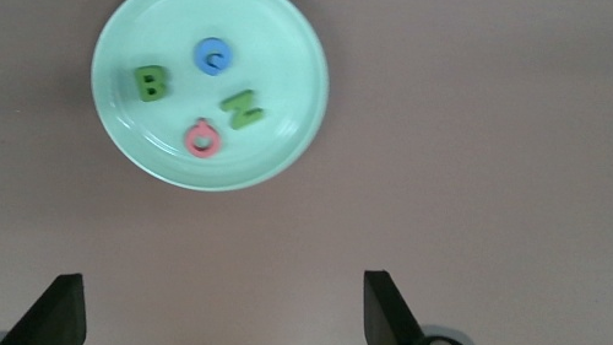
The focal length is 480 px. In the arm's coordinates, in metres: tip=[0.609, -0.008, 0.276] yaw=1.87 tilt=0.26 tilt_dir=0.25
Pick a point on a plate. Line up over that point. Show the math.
Plate: at (144, 17)
Where the gripper would land: (243, 61)
Offset right in the image ≈ -0.083 m
Offset up in the image ≈ 0.039 m
Image right, in the arm's axes = (cos(yaw), sin(yaw)) = (cos(1.87), sin(1.87)) = (-0.295, 0.956)
Image up, in the arm's axes = (-sin(yaw), cos(yaw)) = (-0.956, -0.295)
Move = offset right * image right + offset up * image up = -0.083 * (-0.295, 0.956) + 0.039 * (-0.956, -0.295) = (-0.013, -0.091) m
Goal = tip + move = (0.609, -0.008) + (-0.013, -0.091) = (0.596, -0.099) m
Distance to move = sqrt((-0.013)^2 + (-0.091)^2) = 0.092 m
Lined up already (within 0.02 m)? 0.092 >= 0.02, so no
